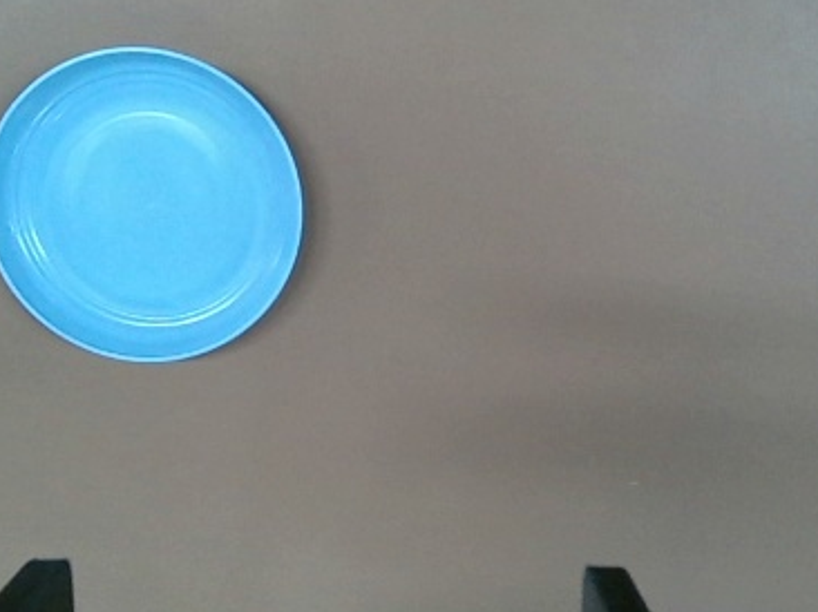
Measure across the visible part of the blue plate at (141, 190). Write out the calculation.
Actual size ~ 19.5 cm
Edges: (143, 50), (143, 360)
Size in the image = 360 - 50 = 310 px
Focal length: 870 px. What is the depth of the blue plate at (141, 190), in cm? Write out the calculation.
Depth = focal length * actual size / size in the image = 870 * 19.5 / 310 = 54.7 cm
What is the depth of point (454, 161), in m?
0.56
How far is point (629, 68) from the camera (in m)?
0.55
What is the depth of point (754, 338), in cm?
58.7
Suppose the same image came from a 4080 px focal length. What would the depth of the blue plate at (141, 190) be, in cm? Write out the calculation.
Depth = focal length * actual size / size in the image = 4080 * 19.5 / 310 = 256.6 cm
